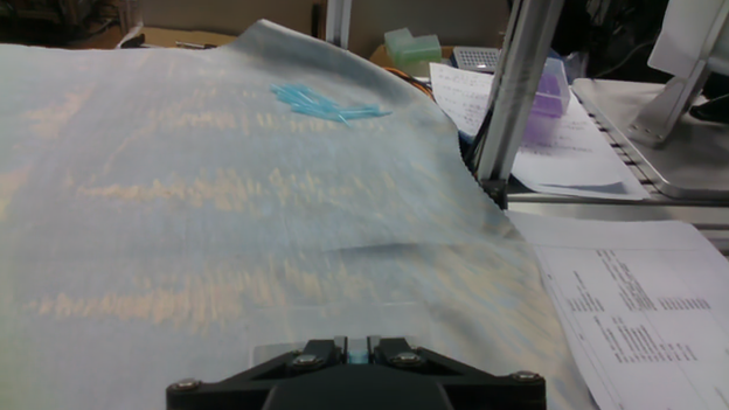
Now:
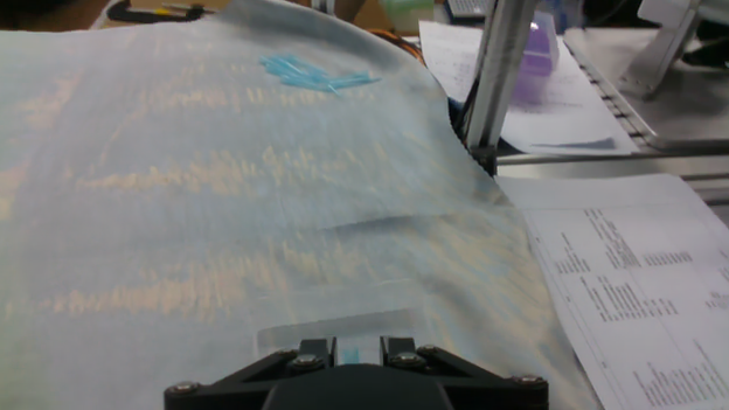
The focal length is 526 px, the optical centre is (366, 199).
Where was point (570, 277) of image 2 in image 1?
[583, 315]
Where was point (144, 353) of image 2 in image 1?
[129, 364]
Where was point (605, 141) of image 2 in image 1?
[616, 186]
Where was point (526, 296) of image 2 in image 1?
[538, 330]
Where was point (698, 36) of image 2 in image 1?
[704, 93]
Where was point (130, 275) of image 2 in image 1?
[122, 283]
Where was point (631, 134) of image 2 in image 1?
[642, 181]
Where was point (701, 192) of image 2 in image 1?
[715, 241]
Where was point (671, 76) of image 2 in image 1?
[679, 127]
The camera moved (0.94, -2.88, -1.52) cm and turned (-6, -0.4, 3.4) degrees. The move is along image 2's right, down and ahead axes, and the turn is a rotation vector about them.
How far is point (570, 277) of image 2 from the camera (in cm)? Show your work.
In image 1: (583, 315)
Lens distortion: small
Without the rotation = (583, 315) rotated by (6, 0.4, -3.4) degrees = (589, 246)
Shift in y = 246 - 277 = -31 px
Pixels from centre = 246 - 199 = 47 px
Depth = (focal length × move down - pixels from centre × move ahead) / shift = (526 × (-2.88) - 47 × (-1.52)) / (-31) = (-1514.88 - (-71.44)) / (-31) = -1443.44 / (-31) = 46.6 cm
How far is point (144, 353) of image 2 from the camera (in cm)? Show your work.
In image 1: (129, 364)
Lens distortion: small
Without the rotation = (129, 364) rotated by (6, 0.4, -3.4) degrees = (148, 318)
Shift in y = 318 - 353 = -35 px
Pixels from centre = 318 - 199 = 119 px
Depth = (focal length × move down - pixels from centre × move ahead) / shift = (526 × (-2.88) - 119 × (-1.52)) / (-35) = (-1514.88 - (-180.88)) / (-35) = -1334 / (-35) = 38.1 cm
